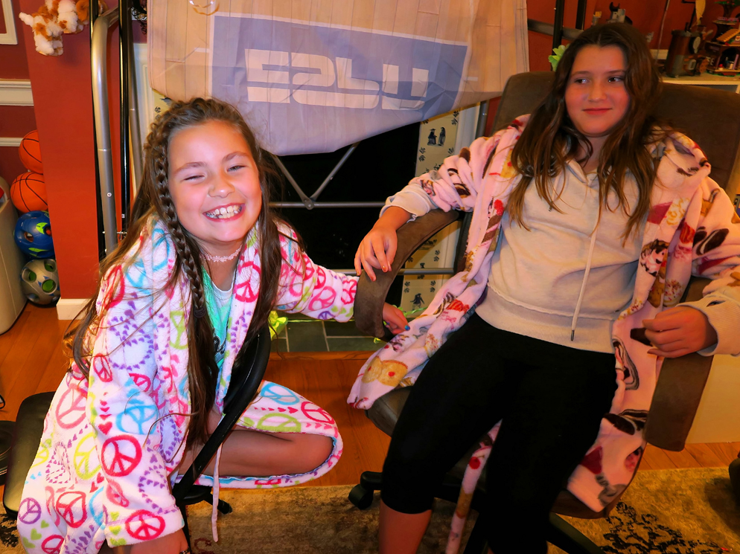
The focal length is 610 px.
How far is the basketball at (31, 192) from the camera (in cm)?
236.1
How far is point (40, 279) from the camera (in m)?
2.377
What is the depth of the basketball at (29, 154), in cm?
230.3
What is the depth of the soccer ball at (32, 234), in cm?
230.7
